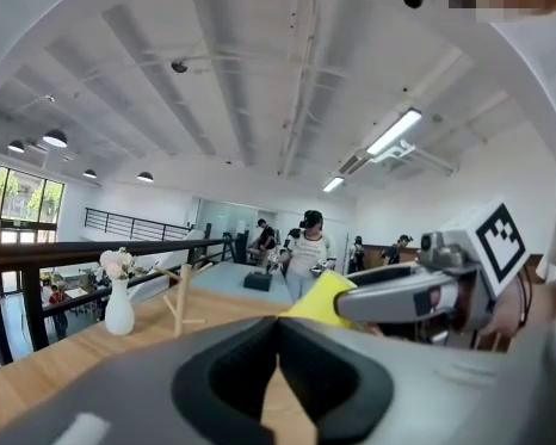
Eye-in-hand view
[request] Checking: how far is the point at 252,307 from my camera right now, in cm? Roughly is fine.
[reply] 100cm or so.
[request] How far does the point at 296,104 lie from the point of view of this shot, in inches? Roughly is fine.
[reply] Approximately 105in.
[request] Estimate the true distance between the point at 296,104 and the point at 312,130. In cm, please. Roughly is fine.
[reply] I get 98cm.
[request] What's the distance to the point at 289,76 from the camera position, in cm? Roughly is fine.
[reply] Roughly 236cm from the viewpoint.
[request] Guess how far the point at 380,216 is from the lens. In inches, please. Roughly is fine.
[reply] I'd say 181in.
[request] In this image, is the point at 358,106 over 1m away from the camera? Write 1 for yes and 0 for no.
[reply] 1
